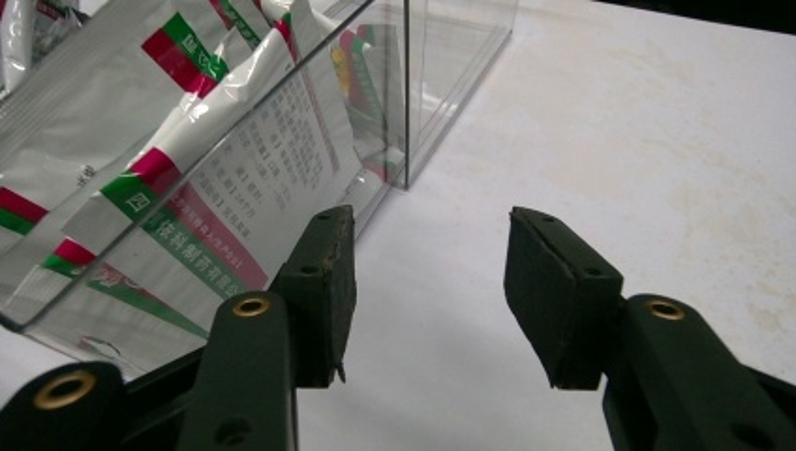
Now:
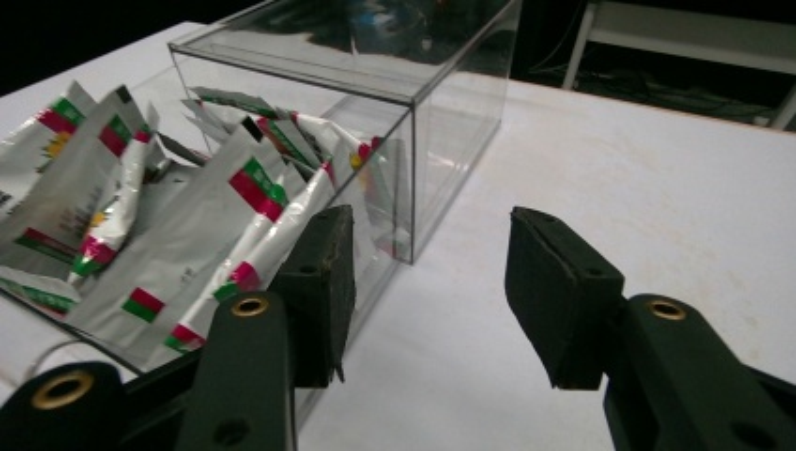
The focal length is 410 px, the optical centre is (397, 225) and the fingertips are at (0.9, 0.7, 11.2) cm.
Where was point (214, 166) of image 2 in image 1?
[114, 16]
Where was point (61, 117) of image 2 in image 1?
out of view
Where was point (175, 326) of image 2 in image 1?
[61, 241]
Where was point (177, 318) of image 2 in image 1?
[63, 229]
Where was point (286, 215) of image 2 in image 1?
[220, 87]
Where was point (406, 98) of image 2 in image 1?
out of view
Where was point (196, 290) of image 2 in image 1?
[93, 192]
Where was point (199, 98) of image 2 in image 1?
out of view
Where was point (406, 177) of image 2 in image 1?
[398, 79]
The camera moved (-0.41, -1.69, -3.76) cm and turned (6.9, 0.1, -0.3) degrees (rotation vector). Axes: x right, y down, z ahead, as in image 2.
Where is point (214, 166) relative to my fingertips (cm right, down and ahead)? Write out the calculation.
Same point in image 1: (114, 16)
Lens distortion: small
Corrected for the turn = (114, 16) rotated by (-6.9, -0.1, 0.3) degrees = (128, 73)
Shift in y = 73 - 166 = -93 px
Pixels from centre = 73 - 225 = -152 px
Depth = (focal length * move down - pixels from centre * move ahead) / shift = (410 * (-1.69) - (-152) * (-3.76)) / (-93) = (-692.9 - 571.52) / (-93) = -1264.42 / (-93) = 13.6 cm
Right of the camera = (x - centre x) * depth / focal length = (214 - 397) * 13.6 / 410 = -6.1 cm
Down from the camera = (y - centre y) * depth / focal length = (166 - 225) * 13.6 / 410 = -2.0 cm
From the fingertips = (right, down, depth) - fingertips = (-6.1, -2.0, 13.6) - (0.9, 0.7, 11.2) = (-7.0, -2.7, 2.4) cm
Is that point where the fingertips would close? no
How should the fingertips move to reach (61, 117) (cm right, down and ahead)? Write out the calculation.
Same point in image 1: out of view, so can't triangulate
Estimated depth ~ 17.2 cm
Right of the camera ~ -14.3 cm
Down from the camera ~ -4.6 cm
From the fingertips = (right, down, depth) - fingertips = (-14.3, -4.6, 17.2) - (0.9, 0.7, 11.2) = (-15.2, -5.3, 6.0) cm
Is that point where the fingertips would close? no
